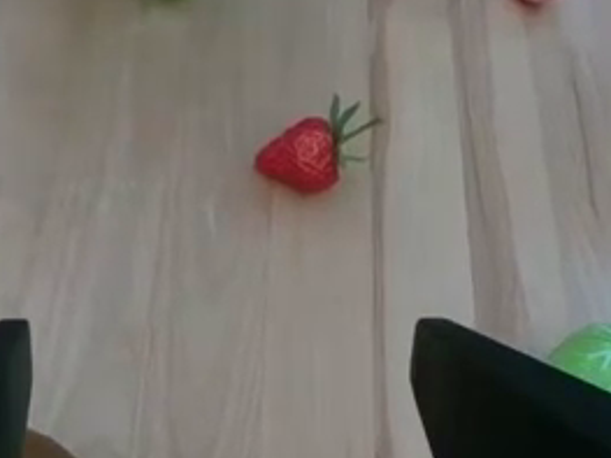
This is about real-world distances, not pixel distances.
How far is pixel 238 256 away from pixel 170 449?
84 millimetres

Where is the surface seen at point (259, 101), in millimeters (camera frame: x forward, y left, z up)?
(353, 23, 60)

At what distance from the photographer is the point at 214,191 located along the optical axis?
1.051 ft

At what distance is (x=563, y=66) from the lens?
17.45 inches

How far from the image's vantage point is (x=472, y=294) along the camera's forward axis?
0.346 m

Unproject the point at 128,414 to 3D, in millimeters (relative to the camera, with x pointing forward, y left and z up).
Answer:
(263, 63, -67)

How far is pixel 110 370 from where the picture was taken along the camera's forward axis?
26.8 centimetres

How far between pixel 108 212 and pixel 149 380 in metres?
0.071

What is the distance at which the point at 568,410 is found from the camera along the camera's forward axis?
82mm

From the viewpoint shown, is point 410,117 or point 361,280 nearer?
point 361,280

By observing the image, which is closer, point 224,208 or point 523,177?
point 224,208

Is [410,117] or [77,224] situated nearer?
[77,224]

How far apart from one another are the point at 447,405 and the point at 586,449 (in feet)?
0.086

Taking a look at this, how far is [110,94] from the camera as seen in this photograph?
32.3cm

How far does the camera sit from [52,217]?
28.6 centimetres

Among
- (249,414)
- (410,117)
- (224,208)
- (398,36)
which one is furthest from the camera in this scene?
(398,36)

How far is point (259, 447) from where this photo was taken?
0.277 meters

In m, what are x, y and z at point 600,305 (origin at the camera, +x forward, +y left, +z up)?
(0.371, -0.130, -0.035)

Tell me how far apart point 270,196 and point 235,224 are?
2.3 cm

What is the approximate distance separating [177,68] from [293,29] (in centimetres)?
7.0

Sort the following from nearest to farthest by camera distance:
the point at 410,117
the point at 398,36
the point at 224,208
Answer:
the point at 224,208 < the point at 410,117 < the point at 398,36

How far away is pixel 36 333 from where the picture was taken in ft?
0.862

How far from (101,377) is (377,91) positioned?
201 mm
